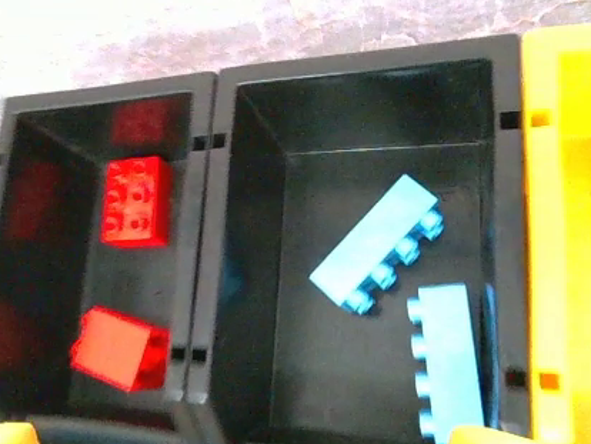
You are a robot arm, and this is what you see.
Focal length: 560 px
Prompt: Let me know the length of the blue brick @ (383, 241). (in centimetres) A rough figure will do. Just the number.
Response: 6

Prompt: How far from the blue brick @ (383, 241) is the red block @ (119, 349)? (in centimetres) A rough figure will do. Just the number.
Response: 14

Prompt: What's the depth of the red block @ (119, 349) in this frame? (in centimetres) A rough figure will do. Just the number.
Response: 28

